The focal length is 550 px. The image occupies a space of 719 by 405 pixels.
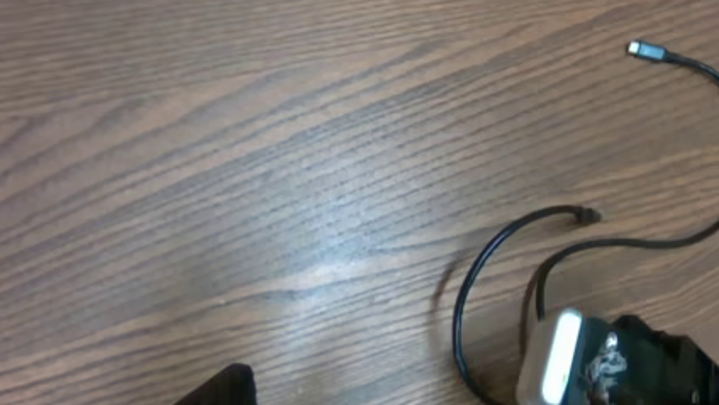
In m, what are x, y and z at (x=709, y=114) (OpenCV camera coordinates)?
(0.270, -0.068, 0.393)

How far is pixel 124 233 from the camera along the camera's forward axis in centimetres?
31.4

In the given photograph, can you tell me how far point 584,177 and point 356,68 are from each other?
0.17 m

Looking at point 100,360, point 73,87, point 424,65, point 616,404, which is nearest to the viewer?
point 616,404

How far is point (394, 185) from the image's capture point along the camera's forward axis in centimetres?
34.3

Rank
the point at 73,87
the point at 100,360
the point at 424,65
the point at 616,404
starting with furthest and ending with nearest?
the point at 424,65 > the point at 73,87 > the point at 100,360 > the point at 616,404

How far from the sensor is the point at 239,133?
0.33 meters

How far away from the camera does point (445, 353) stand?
329 mm

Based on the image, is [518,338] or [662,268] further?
[662,268]

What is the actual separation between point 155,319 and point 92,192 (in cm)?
7.6

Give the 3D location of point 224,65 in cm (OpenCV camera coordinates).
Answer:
(-7.9, -8.2, 34.0)

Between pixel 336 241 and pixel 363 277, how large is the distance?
0.087 feet

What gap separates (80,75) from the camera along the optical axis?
1.069 feet

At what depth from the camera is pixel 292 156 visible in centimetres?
33.6

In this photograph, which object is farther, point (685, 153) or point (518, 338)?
point (685, 153)

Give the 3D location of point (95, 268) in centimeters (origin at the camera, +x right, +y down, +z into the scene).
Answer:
(-13.7, 3.5, 30.9)

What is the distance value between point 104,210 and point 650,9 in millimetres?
402

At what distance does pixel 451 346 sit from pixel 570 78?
205mm

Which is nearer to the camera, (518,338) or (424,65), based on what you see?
(518,338)

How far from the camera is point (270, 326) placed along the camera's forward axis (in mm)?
317

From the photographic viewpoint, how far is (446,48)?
14.40 inches

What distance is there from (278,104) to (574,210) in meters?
0.20

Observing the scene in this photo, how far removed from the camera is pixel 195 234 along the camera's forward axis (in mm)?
320
